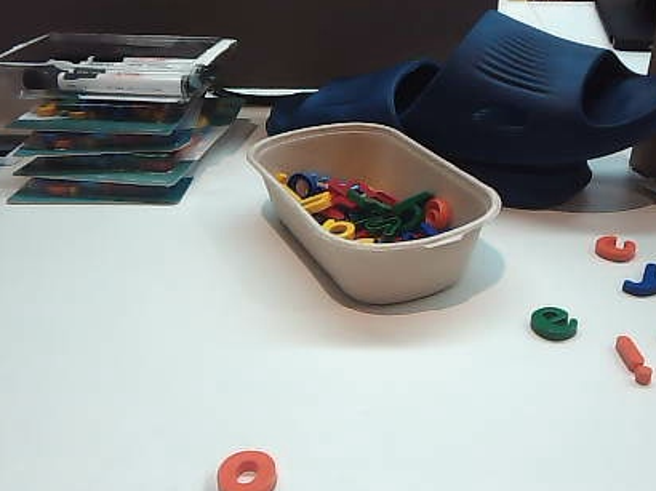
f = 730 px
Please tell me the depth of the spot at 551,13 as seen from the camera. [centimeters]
Approx. 105.8 cm.
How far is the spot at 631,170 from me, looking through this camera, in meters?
Approx. 0.568 m.
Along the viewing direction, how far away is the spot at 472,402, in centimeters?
Approx. 34.1 cm.
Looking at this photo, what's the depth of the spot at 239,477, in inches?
Approx. 12.0 in.
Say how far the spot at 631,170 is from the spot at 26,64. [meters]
Approx. 0.484 m.
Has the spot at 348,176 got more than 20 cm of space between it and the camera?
Yes.
